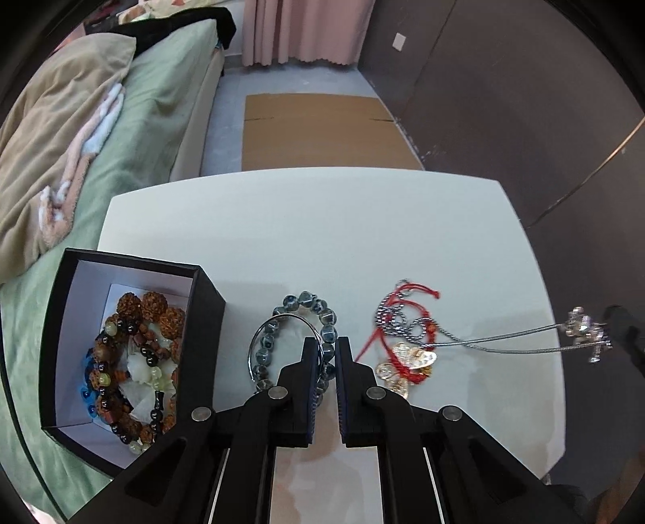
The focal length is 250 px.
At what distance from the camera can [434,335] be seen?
168mm

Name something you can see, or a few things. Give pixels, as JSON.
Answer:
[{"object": "grey bead bracelet", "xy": [298, 338]}, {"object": "red cord", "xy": [386, 347]}, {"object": "silver necklace", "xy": [520, 342]}]

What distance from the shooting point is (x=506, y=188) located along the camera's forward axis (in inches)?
20.62

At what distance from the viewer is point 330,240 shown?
0.597 ft

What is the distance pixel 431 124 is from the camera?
0.76m

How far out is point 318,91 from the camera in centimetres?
99.3

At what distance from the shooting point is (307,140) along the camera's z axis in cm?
83.4

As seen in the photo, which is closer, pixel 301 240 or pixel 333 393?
pixel 333 393

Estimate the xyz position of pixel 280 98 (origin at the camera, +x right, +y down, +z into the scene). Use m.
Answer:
(-0.210, -0.864, 0.931)

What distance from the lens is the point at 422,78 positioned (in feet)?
2.29

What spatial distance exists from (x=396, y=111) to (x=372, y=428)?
1.27 meters

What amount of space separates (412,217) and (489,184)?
14.7 centimetres

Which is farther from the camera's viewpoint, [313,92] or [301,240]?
[313,92]

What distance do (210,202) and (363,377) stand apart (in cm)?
17.1

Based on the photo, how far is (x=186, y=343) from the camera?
0.09 meters

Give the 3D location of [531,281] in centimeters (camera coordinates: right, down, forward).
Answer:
(22.5, 0.1, 20.1)

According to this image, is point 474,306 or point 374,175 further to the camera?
point 374,175

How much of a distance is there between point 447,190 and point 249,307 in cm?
21.7
